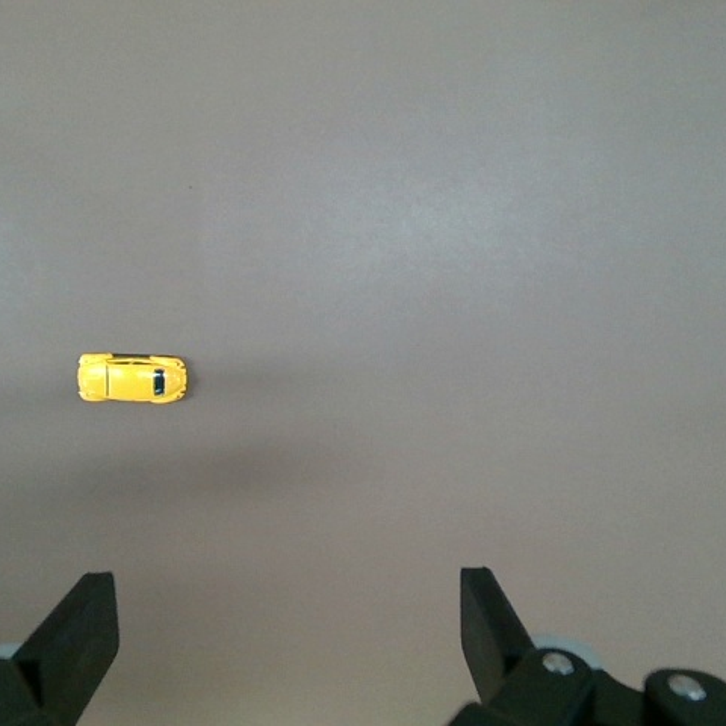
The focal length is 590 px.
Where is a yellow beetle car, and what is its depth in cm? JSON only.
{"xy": [108, 377], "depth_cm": 55.3}
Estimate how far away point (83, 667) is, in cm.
13.0
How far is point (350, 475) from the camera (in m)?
0.595
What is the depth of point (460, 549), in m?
0.606
